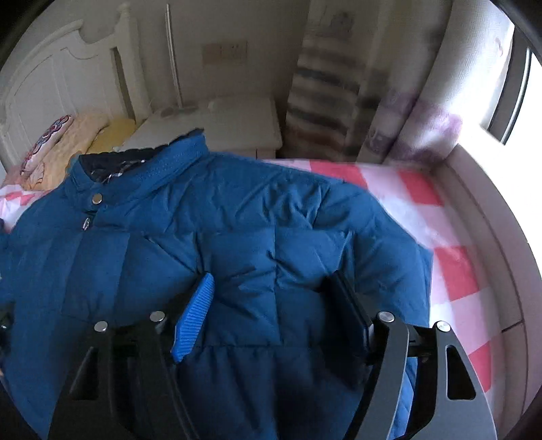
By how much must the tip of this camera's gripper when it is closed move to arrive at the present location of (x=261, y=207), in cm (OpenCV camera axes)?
(-0.9, -4.7, 1.4)

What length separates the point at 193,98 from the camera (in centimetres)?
71.9

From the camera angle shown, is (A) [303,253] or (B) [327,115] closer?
(A) [303,253]

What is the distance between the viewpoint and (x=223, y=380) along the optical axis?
7.4cm

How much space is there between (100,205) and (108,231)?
46mm

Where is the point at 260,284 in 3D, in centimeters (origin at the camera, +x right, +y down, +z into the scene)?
(-0.6, 3.1, 10.6)

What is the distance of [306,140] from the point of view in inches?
21.97

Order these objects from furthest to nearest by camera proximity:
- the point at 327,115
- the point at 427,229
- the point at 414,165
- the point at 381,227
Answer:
1. the point at 327,115
2. the point at 414,165
3. the point at 427,229
4. the point at 381,227

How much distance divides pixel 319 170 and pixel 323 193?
0.240 ft

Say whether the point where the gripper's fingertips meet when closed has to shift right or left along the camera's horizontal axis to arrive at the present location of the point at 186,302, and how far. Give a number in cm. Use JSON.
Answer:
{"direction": "left", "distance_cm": 3.8}

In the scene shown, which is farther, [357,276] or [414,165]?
[414,165]

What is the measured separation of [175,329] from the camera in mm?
66

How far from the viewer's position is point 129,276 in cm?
10.1

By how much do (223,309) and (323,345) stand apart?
0.178ft

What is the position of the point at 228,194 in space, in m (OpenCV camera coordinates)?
(-0.032, -0.022, 0.153)

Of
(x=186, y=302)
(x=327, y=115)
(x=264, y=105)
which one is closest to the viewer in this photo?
(x=186, y=302)

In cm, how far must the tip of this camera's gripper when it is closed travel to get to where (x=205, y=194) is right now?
8.3

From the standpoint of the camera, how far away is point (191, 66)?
23.92 inches

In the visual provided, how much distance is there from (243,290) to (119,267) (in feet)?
0.268

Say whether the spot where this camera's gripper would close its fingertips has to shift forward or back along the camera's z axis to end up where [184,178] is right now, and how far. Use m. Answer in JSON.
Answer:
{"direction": "forward", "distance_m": 0.038}

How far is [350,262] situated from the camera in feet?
0.380

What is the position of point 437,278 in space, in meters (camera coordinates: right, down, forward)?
(0.148, 0.049, 0.138)

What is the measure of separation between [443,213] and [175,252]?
0.896ft

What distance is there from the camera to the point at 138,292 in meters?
0.095

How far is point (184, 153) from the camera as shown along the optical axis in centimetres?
17.7

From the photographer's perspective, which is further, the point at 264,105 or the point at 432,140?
the point at 264,105

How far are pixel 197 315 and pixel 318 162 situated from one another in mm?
195
